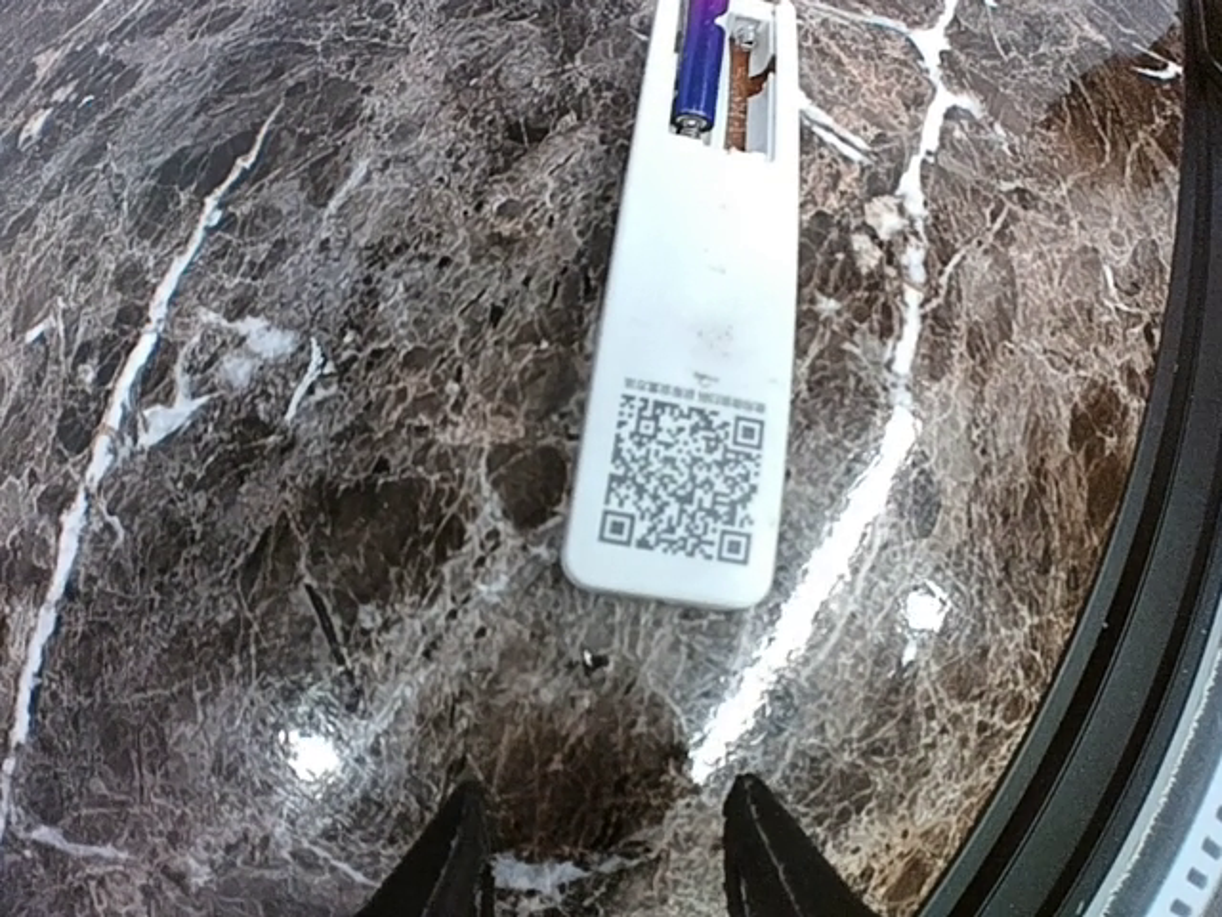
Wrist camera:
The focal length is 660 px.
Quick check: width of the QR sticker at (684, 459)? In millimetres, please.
Just about 25 millimetres.
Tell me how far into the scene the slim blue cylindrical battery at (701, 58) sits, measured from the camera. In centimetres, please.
Close to 12.6 centimetres.
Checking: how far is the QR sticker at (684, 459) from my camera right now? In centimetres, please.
Close to 10.8 centimetres.
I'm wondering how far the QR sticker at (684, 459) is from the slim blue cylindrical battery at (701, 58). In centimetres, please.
Around 9.2 centimetres.
